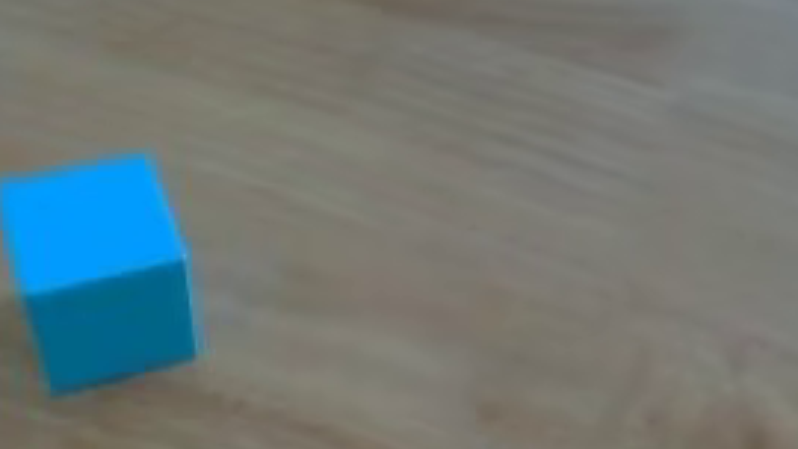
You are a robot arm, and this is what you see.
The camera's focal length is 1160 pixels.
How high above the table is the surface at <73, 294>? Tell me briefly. Measured up from the table, the surface at <73, 294> is at 2.7 cm.
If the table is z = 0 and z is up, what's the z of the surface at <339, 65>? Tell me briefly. The surface at <339, 65> is 0.0 cm above the table.
